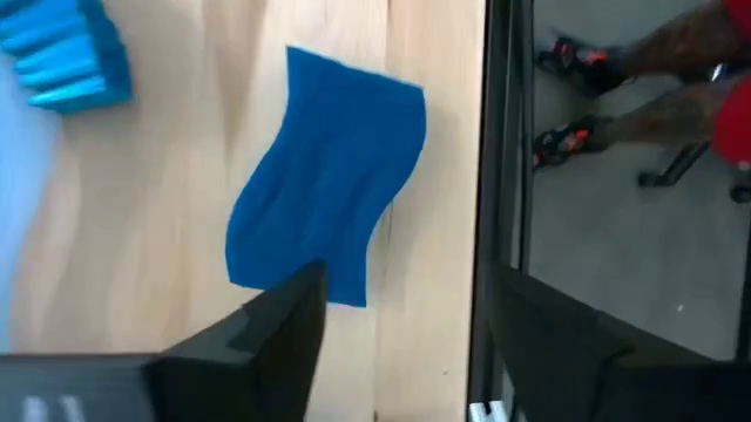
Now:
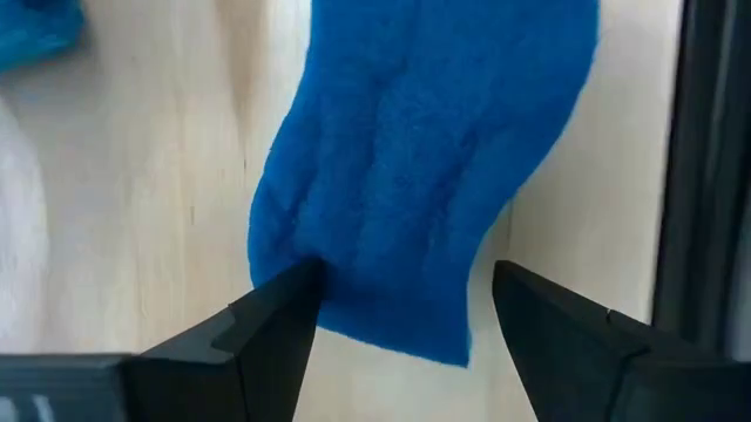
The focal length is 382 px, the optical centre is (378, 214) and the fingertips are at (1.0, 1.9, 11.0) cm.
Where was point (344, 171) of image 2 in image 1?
[292, 189]
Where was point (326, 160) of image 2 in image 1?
[283, 182]
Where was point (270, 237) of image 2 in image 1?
[244, 226]
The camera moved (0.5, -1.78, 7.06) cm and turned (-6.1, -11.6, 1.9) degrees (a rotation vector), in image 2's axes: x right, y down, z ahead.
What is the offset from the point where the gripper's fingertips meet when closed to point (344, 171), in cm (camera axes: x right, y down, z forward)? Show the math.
In image 1: (292, 189)
Lens distortion: small
Without the rotation = (292, 189) rotated by (6.1, 11.6, -1.9) degrees = (369, 150)
Shift in x = 369 - 344 = 25 px
Pixels from centre = 369 - 378 = -9 px
Depth = (focal length * move right - pixels from centre * move ahead) / shift = (382 * 0.5 - (-9) * 7.06) / 25 = (191 - (-63.54)) / 25 = 254.54 / 25 = 10.2 cm
Right of the camera = (x - centre x) * depth / focal length = (344 - 378) * 10.2 / 382 = -0.9 cm
Down from the camera = (y - centre y) * depth / focal length = (171 - 214) * 10.2 / 382 = -1.1 cm
Offset = (right, down, depth) - fingertips = (-0.9, -1.1, 10.2) - (1.0, 1.9, 11.0) = (-1.9, -3.0, -0.8) cm
Between the fingers? no
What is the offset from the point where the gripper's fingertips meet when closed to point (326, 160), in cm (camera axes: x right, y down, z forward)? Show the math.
In image 1: (283, 182)
Lens distortion: small
Without the rotation = (283, 182) rotated by (6.1, 11.6, -1.9) degrees = (360, 144)
Shift in x = 360 - 326 = 34 px
Pixels from centre = 360 - 378 = -18 px
Depth = (focal length * move right - pixels from centre * move ahead) / shift = (382 * 0.5 - (-18) * 7.06) / 34 = (191 - (-127.08)) / 34 = 318.08 / 34 = 9.4 cm
Right of the camera = (x - centre x) * depth / focal length = (326 - 378) * 9.4 / 382 = -1.3 cm
Down from the camera = (y - centre y) * depth / focal length = (160 - 214) * 9.4 / 382 = -1.3 cm
Offset = (right, down, depth) - fingertips = (-1.3, -1.3, 9.4) - (1.0, 1.9, 11.0) = (-2.3, -3.2, -1.6) cm
Between the fingers? no
